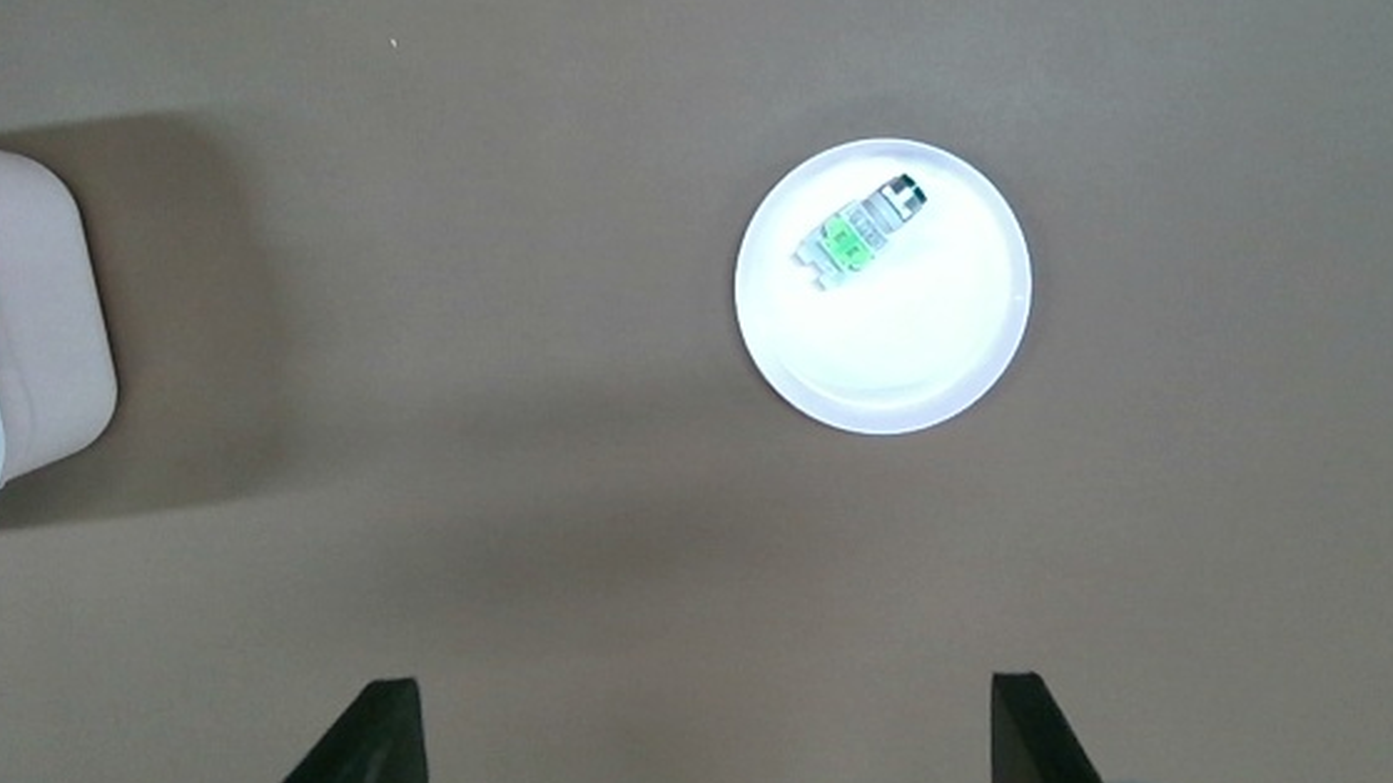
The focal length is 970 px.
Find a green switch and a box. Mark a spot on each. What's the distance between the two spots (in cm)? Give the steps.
Green switch: pixel (855, 233), depth ≈ 58.6 cm
Box: pixel (31, 317), depth ≈ 55.1 cm
Gap across the image ≈ 48.1 cm
Depth gap = 58.6 - 55.1 = 3.5 cm
Total distance = √(gap across the image² + depth gap²) = √(48.1² + 3.5²) = 48.2 cm
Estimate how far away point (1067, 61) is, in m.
0.597
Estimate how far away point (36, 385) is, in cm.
54.7
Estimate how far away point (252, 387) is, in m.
0.636
